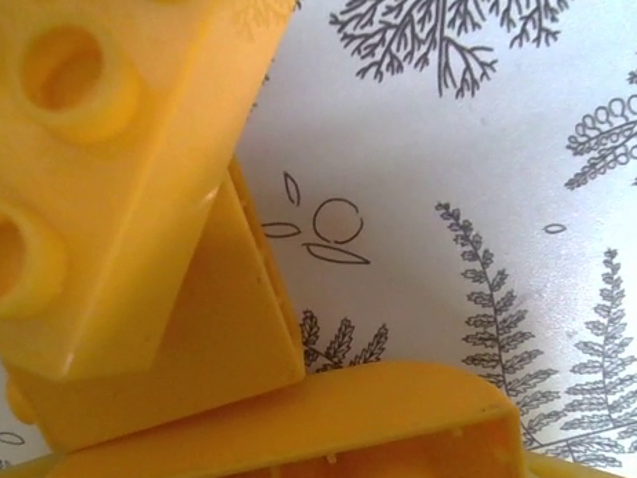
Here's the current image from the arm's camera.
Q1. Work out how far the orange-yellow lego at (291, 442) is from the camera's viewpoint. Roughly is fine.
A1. Approx. 6 cm

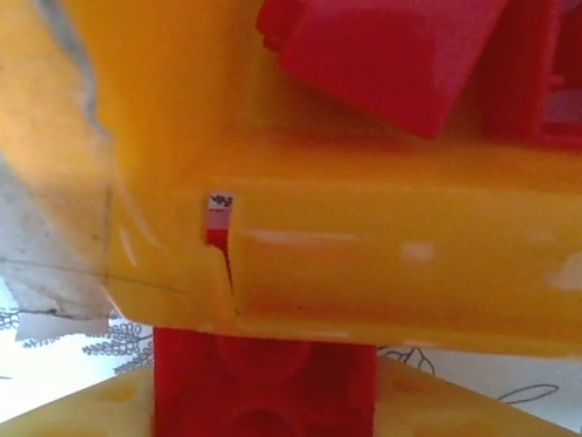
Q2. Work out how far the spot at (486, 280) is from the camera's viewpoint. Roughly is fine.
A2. Approx. 5 cm

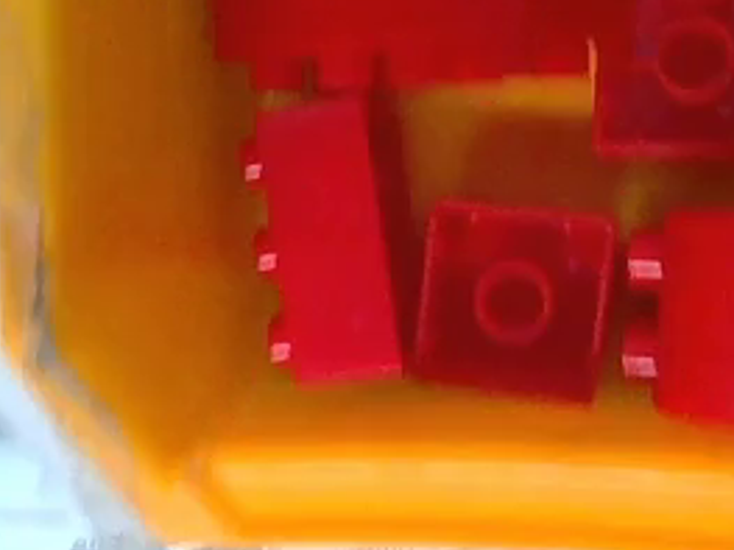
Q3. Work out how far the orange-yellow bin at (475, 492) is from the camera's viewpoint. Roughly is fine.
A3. Approx. 17 cm

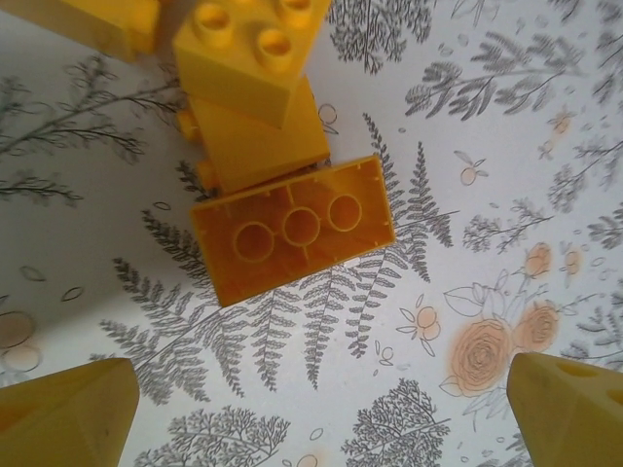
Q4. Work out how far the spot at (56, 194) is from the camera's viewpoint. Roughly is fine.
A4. Approx. 11 cm

